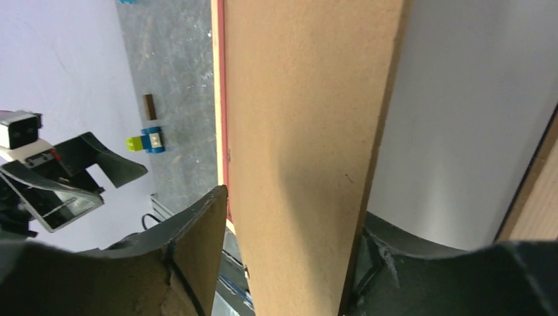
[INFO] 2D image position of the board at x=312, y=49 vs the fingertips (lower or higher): higher
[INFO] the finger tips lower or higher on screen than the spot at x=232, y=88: lower
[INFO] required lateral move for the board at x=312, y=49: right
